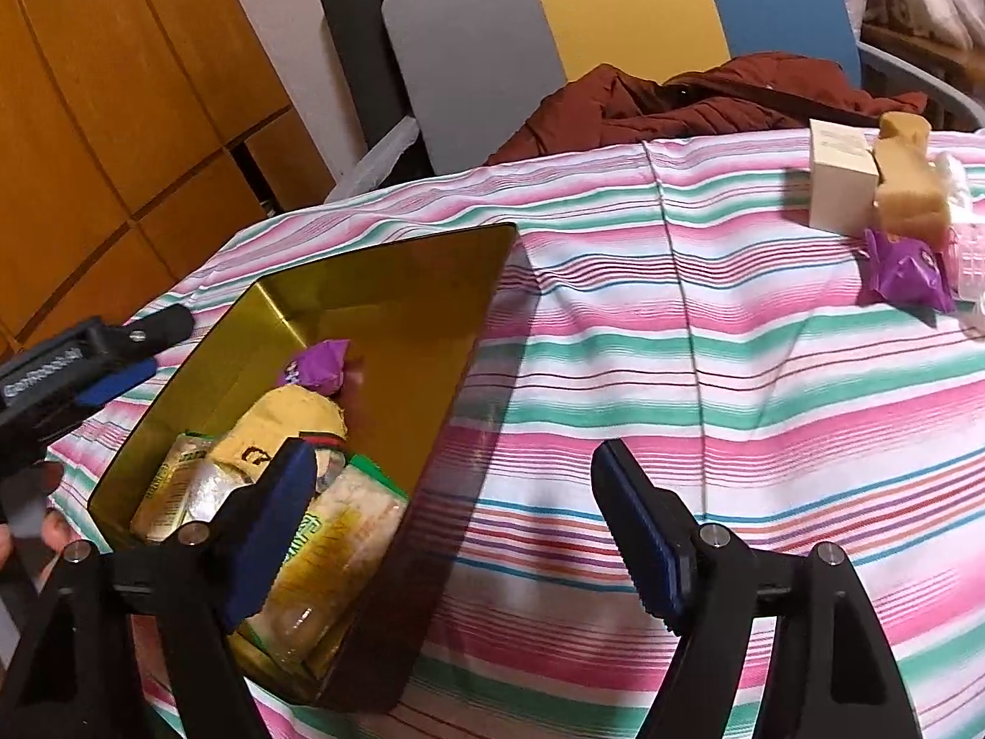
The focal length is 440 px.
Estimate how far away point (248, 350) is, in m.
0.385
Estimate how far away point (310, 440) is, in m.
0.206
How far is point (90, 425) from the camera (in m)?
0.450
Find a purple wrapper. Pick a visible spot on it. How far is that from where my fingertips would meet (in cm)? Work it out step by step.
Where the fingertips would meet: pixel (455, 445), depth ≈ 12.9 cm
Purple wrapper: pixel (317, 366), depth ≈ 28.2 cm
Ahead = object depth - fingertip depth = 28.2 - 12.9 = 15.3 cm
Right of the fingertips ≈ -9.0 cm
Down from the fingertips ≈ -0.8 cm
Total distance = sqrt(ahead^2 + right^2 + down^2) = sqrt(15.3^2 + (-9.0)^2 + (-0.8)^2) = 17.8 cm
